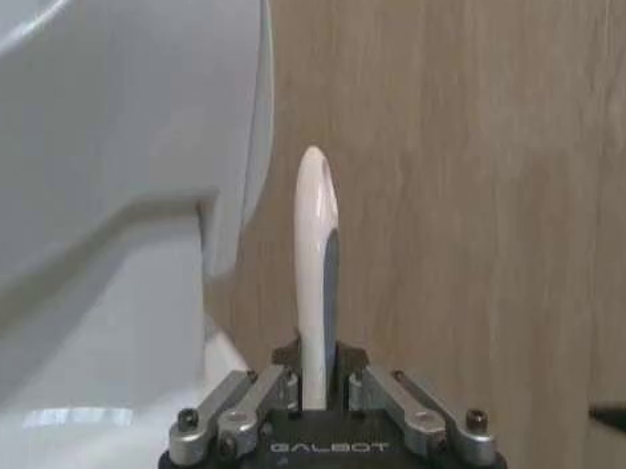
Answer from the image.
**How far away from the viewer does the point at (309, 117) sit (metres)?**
0.600 metres

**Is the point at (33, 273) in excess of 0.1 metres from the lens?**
yes

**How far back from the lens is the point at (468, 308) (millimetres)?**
490 millimetres

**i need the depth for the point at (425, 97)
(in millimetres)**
498 millimetres

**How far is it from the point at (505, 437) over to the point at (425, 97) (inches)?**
11.6 inches

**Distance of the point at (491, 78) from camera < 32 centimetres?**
no

